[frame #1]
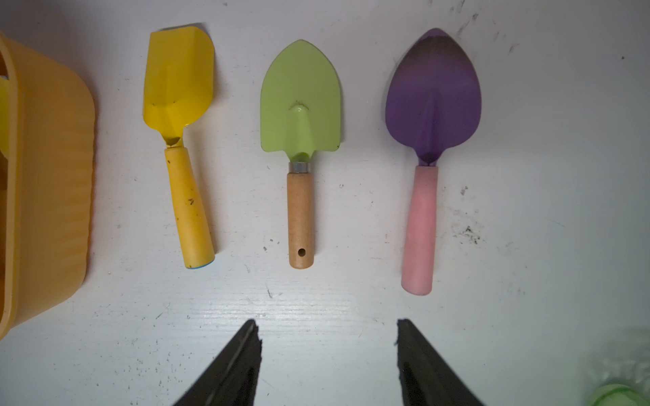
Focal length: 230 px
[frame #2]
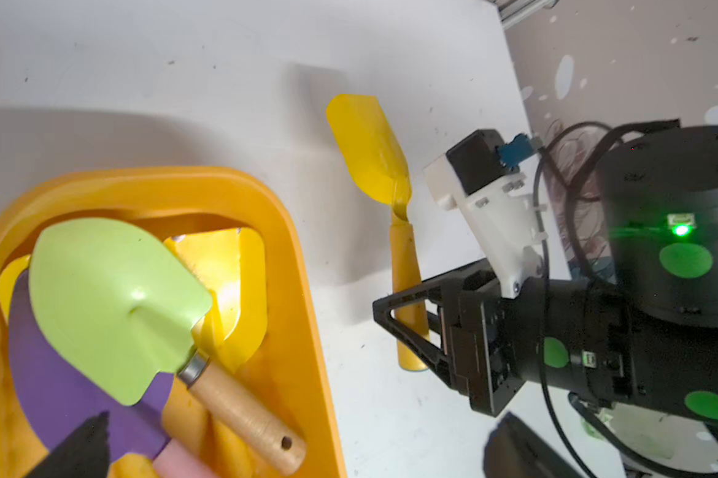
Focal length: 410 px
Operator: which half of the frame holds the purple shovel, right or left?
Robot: left
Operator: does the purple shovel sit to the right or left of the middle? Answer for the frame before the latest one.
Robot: right
